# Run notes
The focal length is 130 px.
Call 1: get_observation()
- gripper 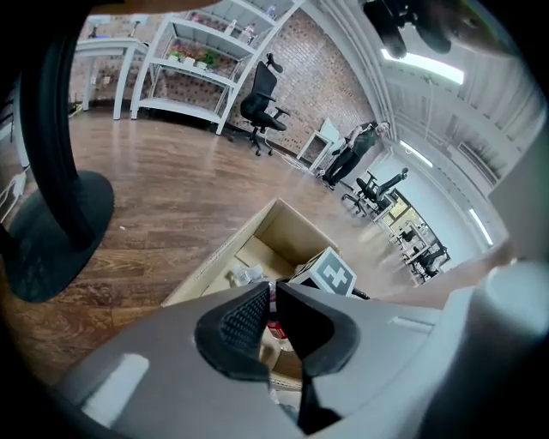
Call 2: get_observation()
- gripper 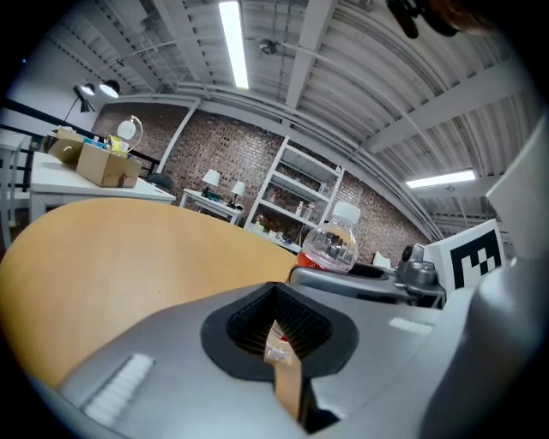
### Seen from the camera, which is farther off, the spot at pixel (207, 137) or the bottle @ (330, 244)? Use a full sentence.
When the spot at pixel (207, 137) and the bottle @ (330, 244) are compared by camera distance, the farther is the spot at pixel (207, 137).

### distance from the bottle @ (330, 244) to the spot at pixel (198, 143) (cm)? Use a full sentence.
Going straight from the bottle @ (330, 244) to the spot at pixel (198, 143) covers 294.0cm.

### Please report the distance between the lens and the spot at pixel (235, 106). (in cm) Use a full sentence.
The camera's distance to the spot at pixel (235, 106) comes out to 211.0cm.

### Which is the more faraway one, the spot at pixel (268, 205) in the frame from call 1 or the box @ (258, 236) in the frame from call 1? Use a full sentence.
Measured from the camera, the farther of the spot at pixel (268, 205) in the frame from call 1 and the box @ (258, 236) in the frame from call 1 is the box @ (258, 236) in the frame from call 1.

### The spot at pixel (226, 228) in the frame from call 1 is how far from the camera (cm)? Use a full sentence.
The distance between the lens and the spot at pixel (226, 228) in the frame from call 1 is 50.6cm.

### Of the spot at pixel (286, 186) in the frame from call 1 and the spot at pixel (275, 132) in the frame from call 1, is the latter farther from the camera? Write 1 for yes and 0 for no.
1

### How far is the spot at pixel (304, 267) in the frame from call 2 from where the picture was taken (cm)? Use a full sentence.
The spot at pixel (304, 267) in the frame from call 2 sits 10.9cm from the camera.

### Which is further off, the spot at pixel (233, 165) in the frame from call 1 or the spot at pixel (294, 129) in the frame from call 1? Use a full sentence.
Of the spot at pixel (233, 165) in the frame from call 1 and the spot at pixel (294, 129) in the frame from call 1, the one with the larger depth is the spot at pixel (294, 129) in the frame from call 1.

